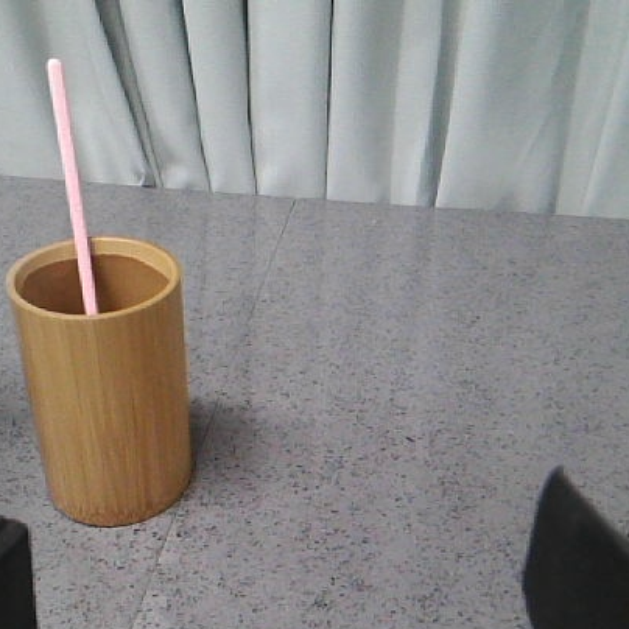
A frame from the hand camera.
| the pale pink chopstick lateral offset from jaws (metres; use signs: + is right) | -0.10 |
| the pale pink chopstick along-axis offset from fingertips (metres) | 0.27 |
